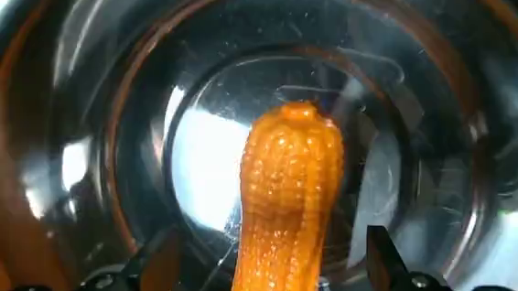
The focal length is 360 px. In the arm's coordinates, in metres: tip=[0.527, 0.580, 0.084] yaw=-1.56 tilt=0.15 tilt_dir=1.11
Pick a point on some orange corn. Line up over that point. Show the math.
Orange corn: at (291, 160)
Where the gripper would land: (275, 230)
Offset right in the image ≈ 0.007 m
Offset up in the image ≈ 0.032 m
Image right, in the arm's axes = (cos(yaw), sin(yaw)) = (cos(-1.56), sin(-1.56)) = (0.011, -1.000)
Image up, in the arm's axes = (-sin(yaw), cos(yaw)) = (1.000, 0.011)
Move = offset right * image right + offset up * image up = 0.007 * (0.011, -1.000) + 0.032 * (1.000, 0.011) = (0.032, -0.007) m
New position = tip + move = (0.527, 0.580) + (0.032, -0.007) = (0.559, 0.573) m
Length of the move = sqrt(0.032^2 + (-0.007)^2) = 0.033 m
Already lined up (within 0.02 m)? 0.033 >= 0.02, so no
